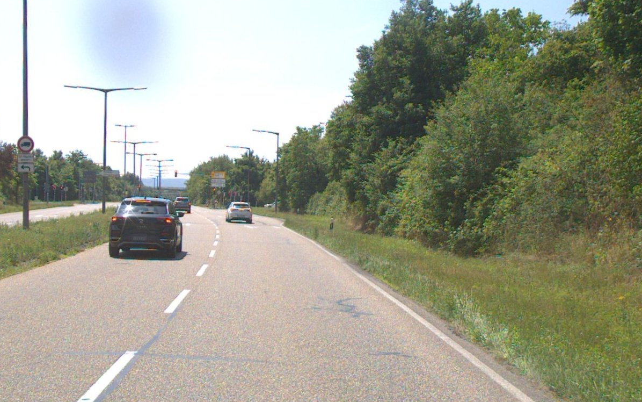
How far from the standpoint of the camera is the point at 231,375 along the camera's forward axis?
7.80 meters

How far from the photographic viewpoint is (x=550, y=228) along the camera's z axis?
78.1 feet

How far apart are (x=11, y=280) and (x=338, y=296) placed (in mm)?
6186

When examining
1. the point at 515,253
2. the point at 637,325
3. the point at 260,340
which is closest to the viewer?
the point at 260,340

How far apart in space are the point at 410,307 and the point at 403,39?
1497 inches

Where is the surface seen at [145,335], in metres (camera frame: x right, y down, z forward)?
(-2.04, 1.48, 9.97)

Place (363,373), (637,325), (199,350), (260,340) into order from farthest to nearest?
(637,325), (260,340), (199,350), (363,373)

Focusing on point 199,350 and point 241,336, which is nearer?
point 199,350

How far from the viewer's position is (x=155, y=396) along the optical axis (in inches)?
270

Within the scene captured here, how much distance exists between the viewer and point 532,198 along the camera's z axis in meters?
25.9

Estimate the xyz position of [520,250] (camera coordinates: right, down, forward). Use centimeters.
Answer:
(582, 137, 2551)

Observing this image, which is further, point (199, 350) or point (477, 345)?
point (477, 345)

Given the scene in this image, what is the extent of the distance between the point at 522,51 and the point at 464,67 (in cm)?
1181

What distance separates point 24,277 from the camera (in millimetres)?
16705

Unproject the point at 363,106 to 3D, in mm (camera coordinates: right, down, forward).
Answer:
(2626, -5538, 53676)

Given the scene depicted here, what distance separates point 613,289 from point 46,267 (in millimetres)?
11981

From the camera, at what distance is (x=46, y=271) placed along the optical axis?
1827cm

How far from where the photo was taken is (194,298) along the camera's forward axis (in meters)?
13.9

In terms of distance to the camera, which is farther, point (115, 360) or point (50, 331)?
point (50, 331)

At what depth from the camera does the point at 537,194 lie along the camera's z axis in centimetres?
2479

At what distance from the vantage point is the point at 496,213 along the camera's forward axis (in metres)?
26.6

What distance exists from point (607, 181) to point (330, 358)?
16.3 meters

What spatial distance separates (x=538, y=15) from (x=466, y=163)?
54.8 ft
